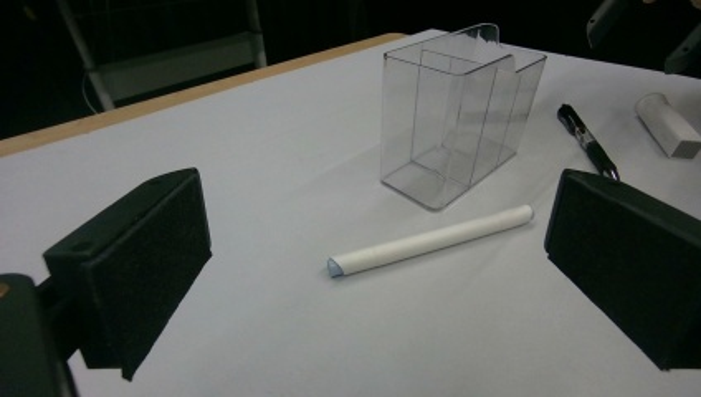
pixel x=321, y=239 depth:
244 mm
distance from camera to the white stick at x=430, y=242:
227 mm
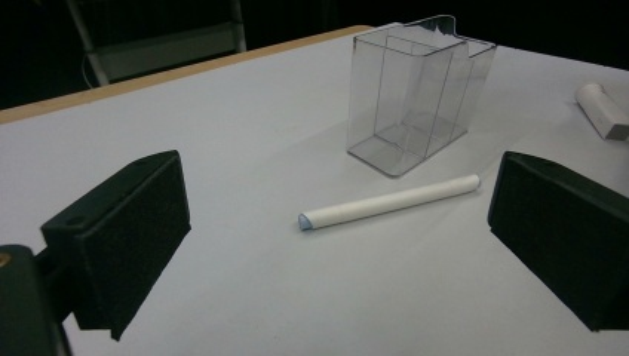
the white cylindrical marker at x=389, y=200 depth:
233 mm
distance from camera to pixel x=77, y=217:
60 mm
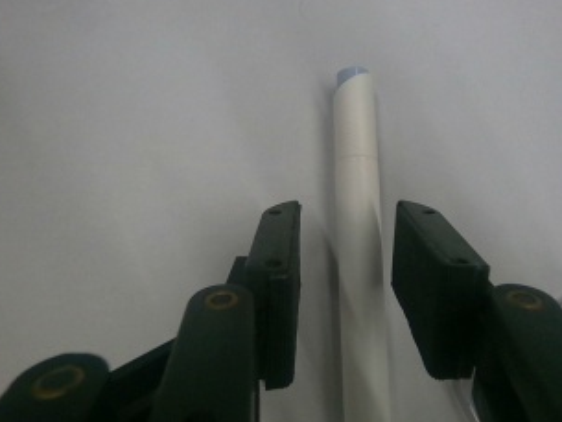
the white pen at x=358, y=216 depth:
97 mm
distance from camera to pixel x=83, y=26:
124 mm
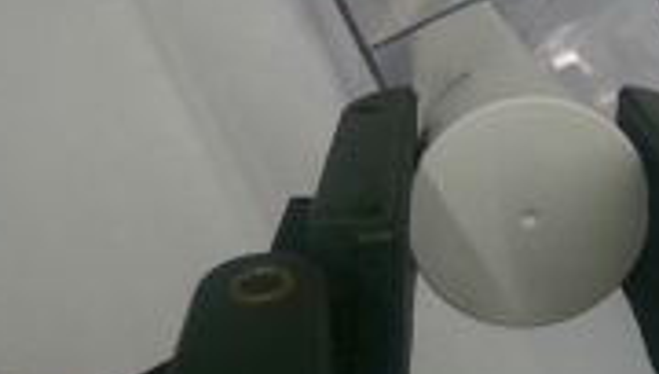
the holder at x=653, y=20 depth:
162 mm
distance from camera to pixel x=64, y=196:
257 mm
